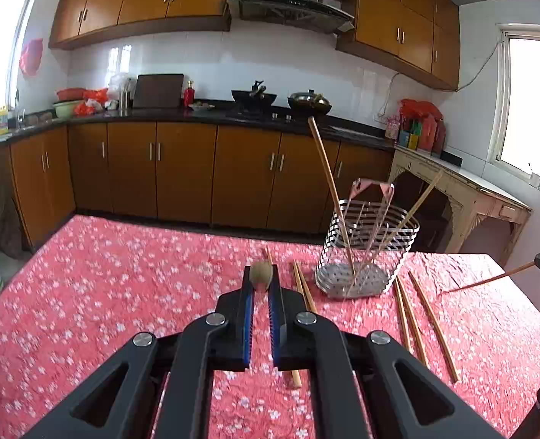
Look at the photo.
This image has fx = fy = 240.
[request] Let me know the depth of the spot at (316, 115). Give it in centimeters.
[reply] ~150.7 centimeters
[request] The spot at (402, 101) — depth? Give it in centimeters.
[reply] ~173.4 centimeters
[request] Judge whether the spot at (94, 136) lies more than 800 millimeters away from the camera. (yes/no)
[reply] Yes
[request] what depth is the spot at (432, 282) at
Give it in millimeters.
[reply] ~401 millimeters
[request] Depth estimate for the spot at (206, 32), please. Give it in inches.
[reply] ~55.1 inches
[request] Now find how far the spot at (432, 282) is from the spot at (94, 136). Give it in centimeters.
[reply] ~183.3 centimeters
